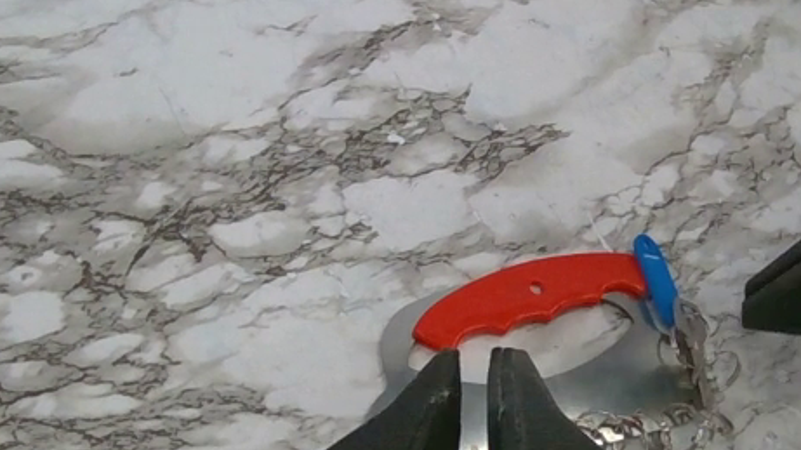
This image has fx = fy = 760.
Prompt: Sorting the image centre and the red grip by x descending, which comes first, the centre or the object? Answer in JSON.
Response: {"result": "the object"}

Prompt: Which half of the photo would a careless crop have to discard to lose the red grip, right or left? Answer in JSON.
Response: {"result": "right"}

